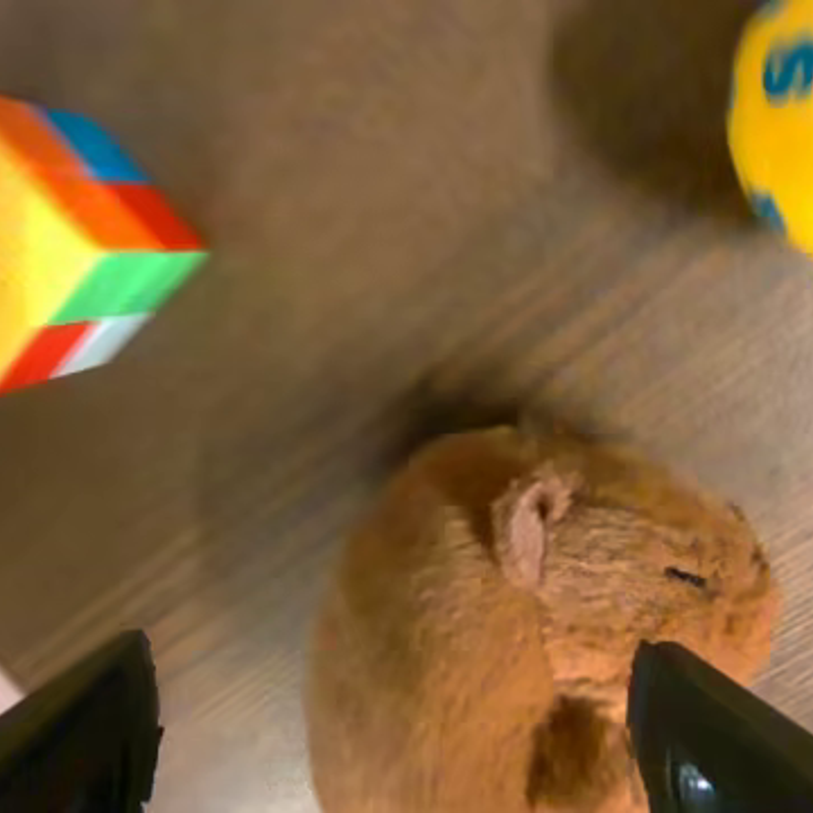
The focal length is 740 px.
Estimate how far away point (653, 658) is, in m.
0.089
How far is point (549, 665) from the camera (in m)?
0.139
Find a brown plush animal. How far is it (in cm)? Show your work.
Location: (536, 554)
Edges: (321, 621), (775, 621)
Size in pixels = 775 - 321 = 454 px
Real size ≈ 8.8 cm
Distance = focal length · real size / size in pixels = 740 · 8.8 / 454 = 14.3 cm
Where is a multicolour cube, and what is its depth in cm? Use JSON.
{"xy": [14, 240], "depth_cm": 16.3}
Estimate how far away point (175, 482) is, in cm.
22.6
